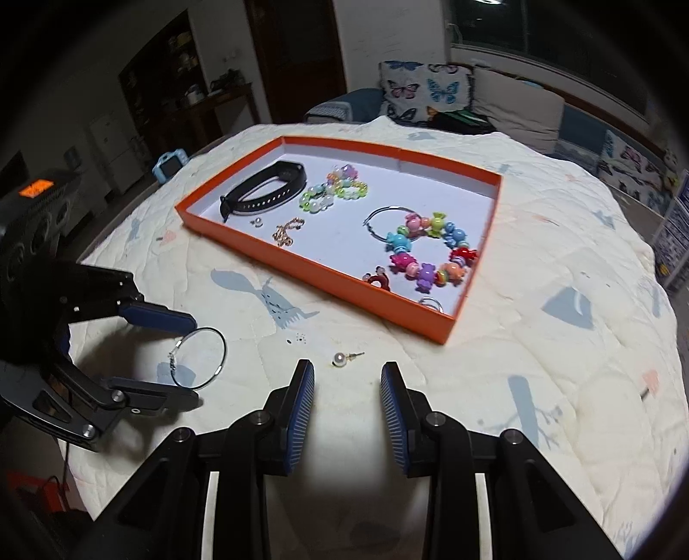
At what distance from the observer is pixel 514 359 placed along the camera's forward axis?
0.130 m

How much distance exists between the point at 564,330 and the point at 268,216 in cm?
27.2

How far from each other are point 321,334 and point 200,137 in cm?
237.7

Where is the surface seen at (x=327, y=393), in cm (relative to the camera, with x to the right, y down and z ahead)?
(-1.0, 5.2, 13.7)

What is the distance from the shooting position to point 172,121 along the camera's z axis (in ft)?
5.341

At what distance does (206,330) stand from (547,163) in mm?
482

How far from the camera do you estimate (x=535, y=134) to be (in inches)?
42.35

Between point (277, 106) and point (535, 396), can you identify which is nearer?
point (535, 396)

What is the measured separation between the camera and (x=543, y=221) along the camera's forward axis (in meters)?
0.201

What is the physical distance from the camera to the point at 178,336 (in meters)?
0.171

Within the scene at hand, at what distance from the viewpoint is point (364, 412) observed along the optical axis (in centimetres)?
12.8

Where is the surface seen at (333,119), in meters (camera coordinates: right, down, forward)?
(-0.068, -0.941, 1.165)

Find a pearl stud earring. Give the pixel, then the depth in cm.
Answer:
(340, 359), 15.0 cm

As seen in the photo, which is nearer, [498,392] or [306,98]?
[498,392]

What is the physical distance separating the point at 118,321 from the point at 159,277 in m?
0.065

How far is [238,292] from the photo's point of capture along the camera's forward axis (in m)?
0.192

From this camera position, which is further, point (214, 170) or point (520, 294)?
point (214, 170)

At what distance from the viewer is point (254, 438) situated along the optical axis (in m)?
0.068
